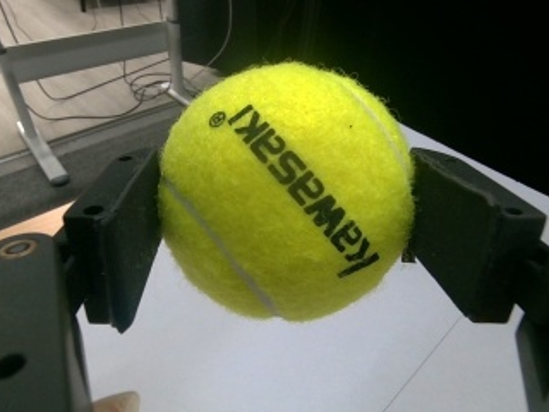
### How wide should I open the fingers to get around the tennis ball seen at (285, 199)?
6.8 centimetres

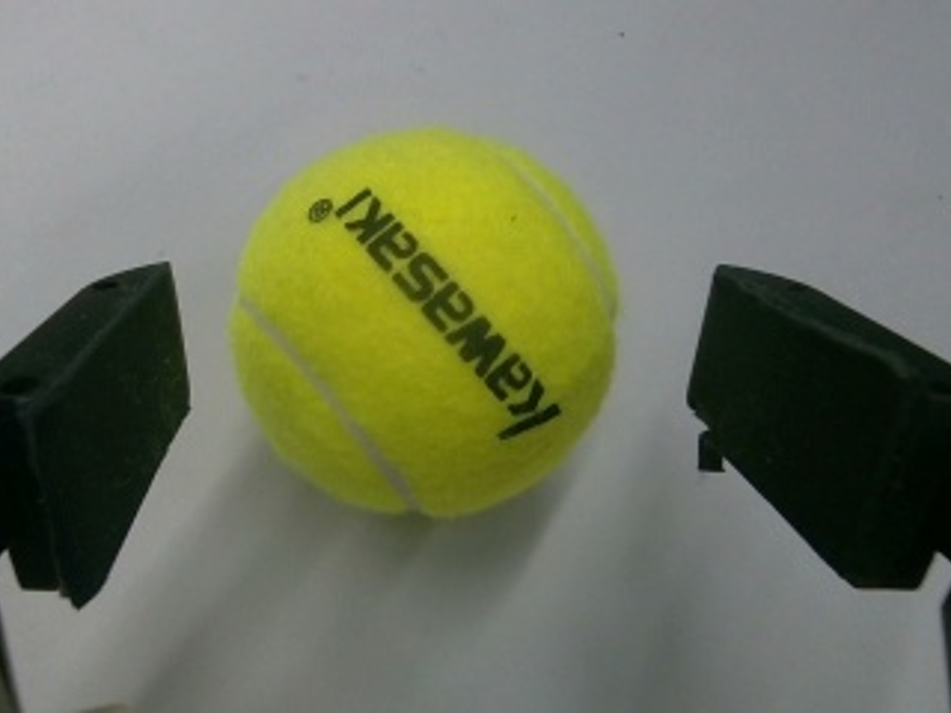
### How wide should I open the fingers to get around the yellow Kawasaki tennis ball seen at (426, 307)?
5.8 centimetres

